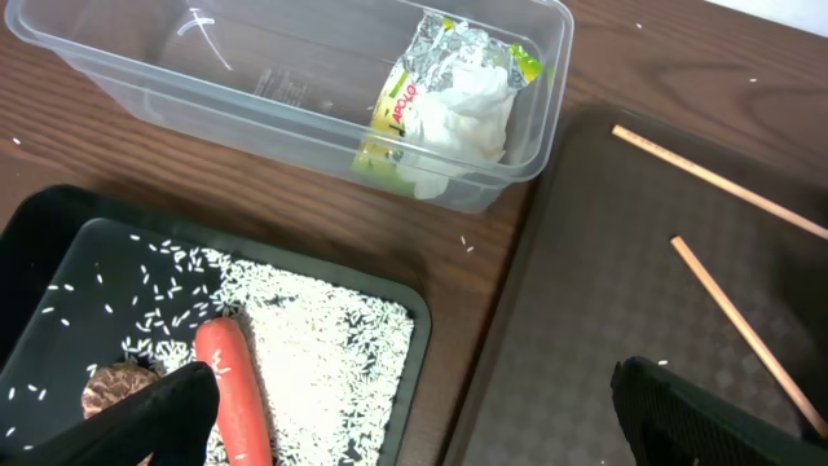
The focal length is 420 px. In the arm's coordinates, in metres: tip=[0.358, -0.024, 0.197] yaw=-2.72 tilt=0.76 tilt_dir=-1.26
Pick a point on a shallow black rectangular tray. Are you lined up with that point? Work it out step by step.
Shallow black rectangular tray: at (58, 247)
Where the gripper would land if it went straight down: (383, 370)
Gap right in the image ≈ -0.226 m
Gap up in the image ≈ 0.077 m
Image right, in the arm's axes = (cos(yaw), sin(yaw)) = (cos(-2.72), sin(-2.72)) = (-0.912, -0.409)
Image up, in the arm's axes = (-sin(yaw), cos(yaw)) = (0.409, -0.912)
Move = gap right × image right + gap up × image up = -0.226 × (-0.912, -0.409) + 0.077 × (0.409, -0.912) = (0.238, 0.022) m
Goal = tip + move = (0.358, -0.024) + (0.238, 0.022) = (0.596, -0.002) m
Distance to move = √(0.238² + 0.022²) = 0.239 m
Lined up (within 0.02 m)? 0.239 ≥ 0.02, so no
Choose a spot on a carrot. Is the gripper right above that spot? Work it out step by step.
Carrot: at (220, 338)
Where the gripper would land if it went straight down: (383, 370)
Gap right in the image ≈ -0.101 m
Gap up in the image ≈ 0.018 m
Image right, in the arm's axes = (cos(yaw), sin(yaw)) = (cos(-2.72), sin(-2.72)) = (-0.912, -0.409)
Image up, in the arm's axes = (-sin(yaw), cos(yaw)) = (0.409, -0.912)
Move = gap right × image right + gap up × image up = -0.101 × (-0.912, -0.409) + 0.018 × (0.409, -0.912) = (0.099, 0.025) m
Goal = tip + move = (0.358, -0.024) + (0.099, 0.025) = (0.457, 0.001) m
Distance to move = √(0.099² + 0.025²) = 0.102 m
Lined up (within 0.02 m)? 0.102 ≥ 0.02, so no
